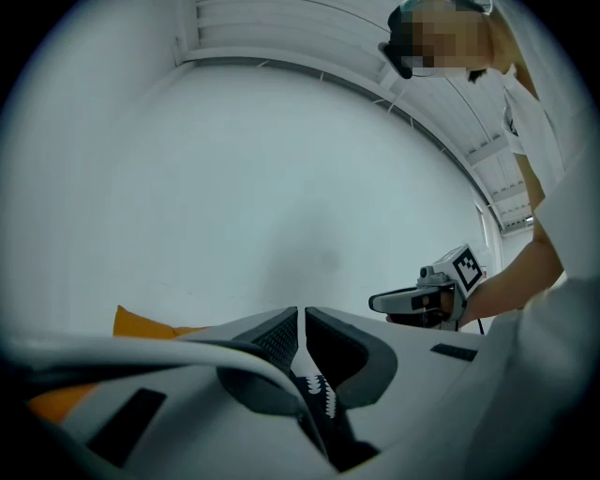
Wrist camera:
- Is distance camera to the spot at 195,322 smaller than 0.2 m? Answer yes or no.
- No.
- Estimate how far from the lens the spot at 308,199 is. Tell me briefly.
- 0.572 m or so.
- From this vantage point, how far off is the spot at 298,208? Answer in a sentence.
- I'd say 0.551 m.
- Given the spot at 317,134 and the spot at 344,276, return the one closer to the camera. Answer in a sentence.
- The spot at 344,276 sits closer.
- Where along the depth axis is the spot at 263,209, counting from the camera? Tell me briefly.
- 0.515 m.
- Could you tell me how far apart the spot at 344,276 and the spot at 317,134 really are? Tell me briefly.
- About 0.742 m, straight-line.
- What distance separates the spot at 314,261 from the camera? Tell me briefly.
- 0.522 m, roughly.
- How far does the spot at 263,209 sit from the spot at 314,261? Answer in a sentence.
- That's roughly 0.271 m.
